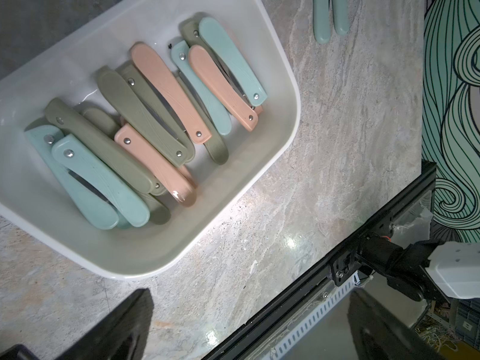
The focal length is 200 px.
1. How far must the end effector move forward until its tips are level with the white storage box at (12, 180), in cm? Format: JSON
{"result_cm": 6.9}
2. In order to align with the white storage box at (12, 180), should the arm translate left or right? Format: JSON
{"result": "left"}
